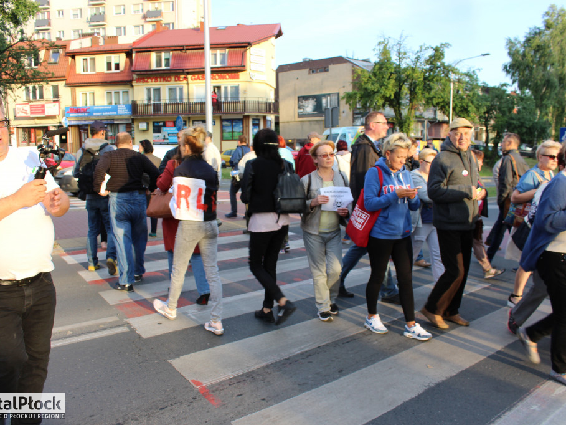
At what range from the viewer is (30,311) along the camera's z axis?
8.27 feet

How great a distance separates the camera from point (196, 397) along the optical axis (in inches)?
126

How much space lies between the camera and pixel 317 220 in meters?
4.69

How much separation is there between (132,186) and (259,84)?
39.1 m

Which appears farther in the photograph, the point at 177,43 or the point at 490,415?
the point at 177,43

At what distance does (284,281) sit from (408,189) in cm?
268

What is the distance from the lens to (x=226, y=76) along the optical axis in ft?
138

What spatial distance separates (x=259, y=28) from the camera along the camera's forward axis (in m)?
43.5

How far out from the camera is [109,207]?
5834 mm

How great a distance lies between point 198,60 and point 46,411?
138ft

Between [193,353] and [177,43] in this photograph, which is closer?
[193,353]

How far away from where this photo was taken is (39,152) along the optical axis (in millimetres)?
2462

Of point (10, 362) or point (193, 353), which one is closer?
point (10, 362)

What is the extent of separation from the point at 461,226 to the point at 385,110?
45.7m

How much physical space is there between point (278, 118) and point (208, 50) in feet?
149

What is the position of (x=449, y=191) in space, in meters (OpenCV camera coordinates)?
(1.60, -0.20, 4.30)

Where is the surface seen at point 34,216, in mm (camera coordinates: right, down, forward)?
(-1380, 22, 2462)

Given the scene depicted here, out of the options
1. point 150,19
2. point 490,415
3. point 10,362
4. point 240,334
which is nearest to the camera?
point 10,362

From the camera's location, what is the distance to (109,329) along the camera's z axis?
14.6 ft

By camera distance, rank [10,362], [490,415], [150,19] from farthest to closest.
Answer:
[150,19], [490,415], [10,362]

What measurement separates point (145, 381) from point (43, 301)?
1232 mm

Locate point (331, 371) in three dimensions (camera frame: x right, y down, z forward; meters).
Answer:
(0.40, 1.29, 3.64)

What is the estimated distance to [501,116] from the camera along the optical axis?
40533mm
